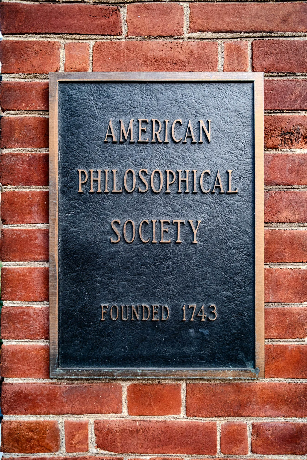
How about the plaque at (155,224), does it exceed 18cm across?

Yes

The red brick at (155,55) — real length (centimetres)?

20.8cm

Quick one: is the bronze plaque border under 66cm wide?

Yes

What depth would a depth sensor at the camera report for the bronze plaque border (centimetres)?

61.6cm

